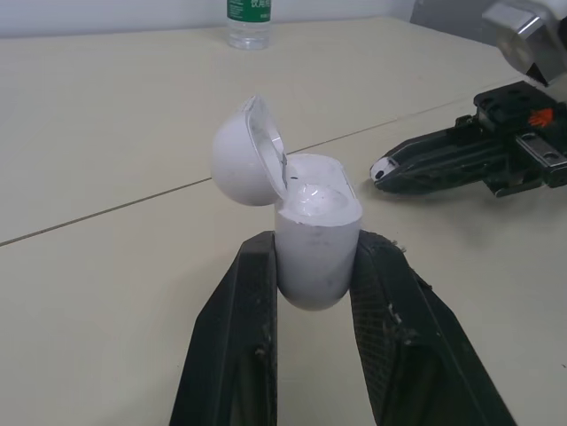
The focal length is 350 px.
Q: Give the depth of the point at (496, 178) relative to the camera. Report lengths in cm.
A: Its depth is about 20.8 centimeters.
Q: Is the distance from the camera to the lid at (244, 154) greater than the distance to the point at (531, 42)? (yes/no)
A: No
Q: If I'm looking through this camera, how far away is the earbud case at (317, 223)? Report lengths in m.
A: Roughly 0.076 meters.
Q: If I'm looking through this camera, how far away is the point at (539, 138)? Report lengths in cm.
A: It's roughly 19.2 centimeters from the lens.
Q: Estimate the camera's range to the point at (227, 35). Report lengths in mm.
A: Maybe 490 millimeters.
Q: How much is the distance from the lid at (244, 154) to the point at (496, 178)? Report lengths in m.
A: Roughly 0.191 meters in a straight line.
